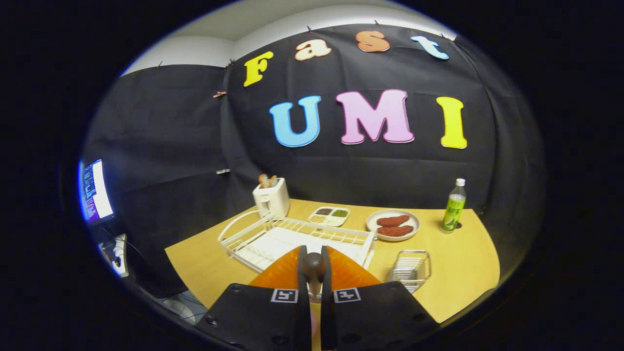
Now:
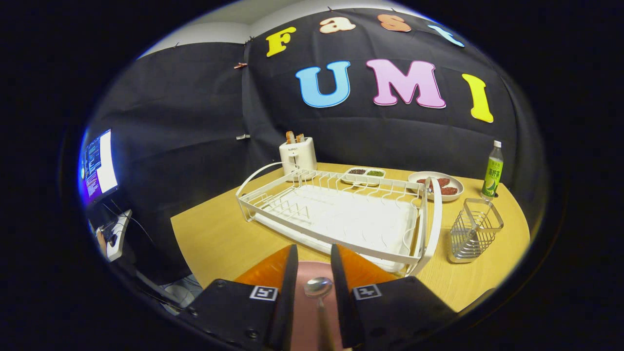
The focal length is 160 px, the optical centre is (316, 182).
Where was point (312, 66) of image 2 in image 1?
[285, 101]
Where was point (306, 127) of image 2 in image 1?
[280, 165]
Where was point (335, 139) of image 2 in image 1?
[306, 177]
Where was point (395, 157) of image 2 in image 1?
[361, 192]
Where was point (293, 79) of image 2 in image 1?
[267, 115]
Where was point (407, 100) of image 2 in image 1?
[374, 137]
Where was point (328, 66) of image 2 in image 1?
[300, 102]
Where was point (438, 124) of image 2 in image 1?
[404, 158]
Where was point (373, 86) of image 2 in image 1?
[342, 123]
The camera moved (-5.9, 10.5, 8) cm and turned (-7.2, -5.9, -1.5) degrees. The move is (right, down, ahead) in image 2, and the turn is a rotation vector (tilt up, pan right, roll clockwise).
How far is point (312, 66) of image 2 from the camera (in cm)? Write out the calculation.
Match in image 1: (285, 101)
Lens distortion: too large to triangulate
Depth ~ 64.2 cm
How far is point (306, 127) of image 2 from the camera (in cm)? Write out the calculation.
Match in image 1: (280, 165)
Lens distortion: too large to triangulate
Depth ~ 81.8 cm
